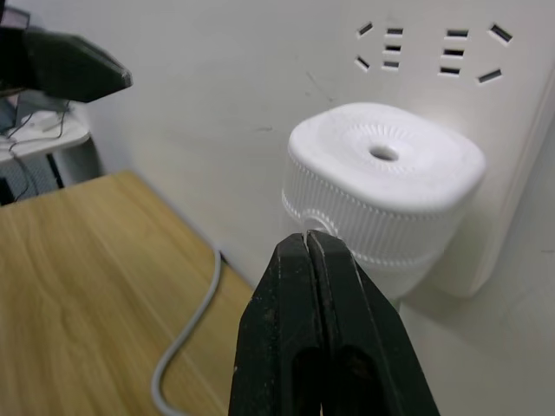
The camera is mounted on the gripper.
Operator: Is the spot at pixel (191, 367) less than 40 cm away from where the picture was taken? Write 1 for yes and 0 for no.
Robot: 1
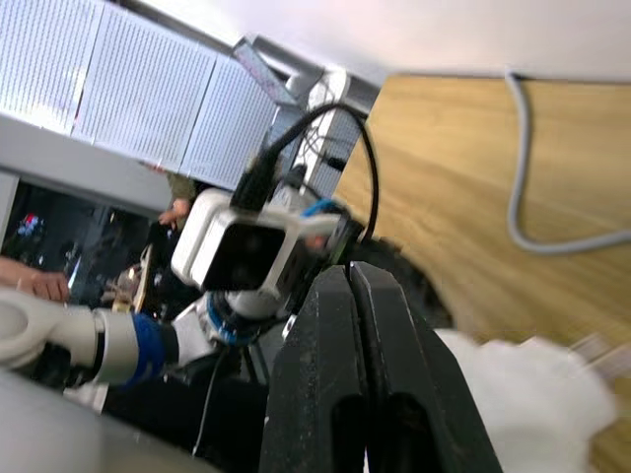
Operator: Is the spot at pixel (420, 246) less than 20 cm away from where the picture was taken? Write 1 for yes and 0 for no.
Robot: 0
